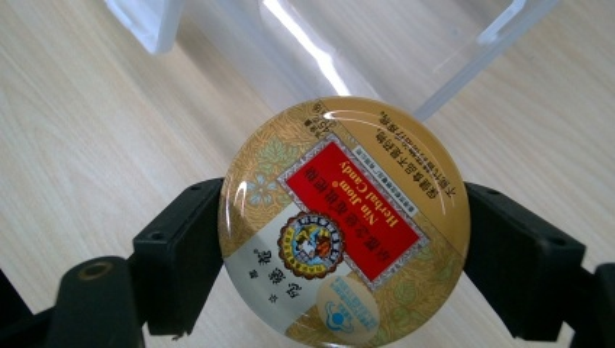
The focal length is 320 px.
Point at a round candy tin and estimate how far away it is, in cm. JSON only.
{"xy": [344, 224], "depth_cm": 8.1}
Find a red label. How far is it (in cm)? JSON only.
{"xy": [335, 192], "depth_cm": 8.1}
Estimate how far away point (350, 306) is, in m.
0.080
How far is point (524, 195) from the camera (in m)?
0.229
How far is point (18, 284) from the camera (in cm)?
20.2
